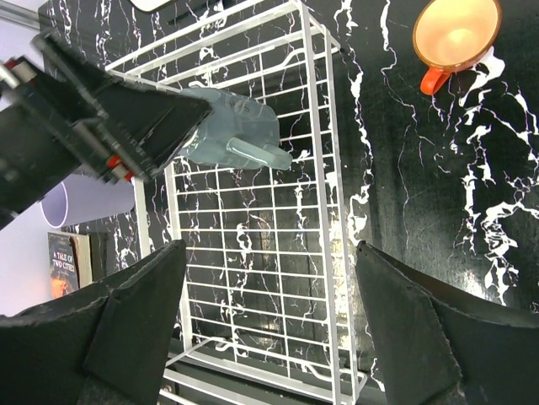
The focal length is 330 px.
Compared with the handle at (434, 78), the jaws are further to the left in the image.
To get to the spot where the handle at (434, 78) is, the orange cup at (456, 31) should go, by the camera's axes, 1.2 centimeters to the left, 3.5 centimeters down and 1.3 centimeters forward.
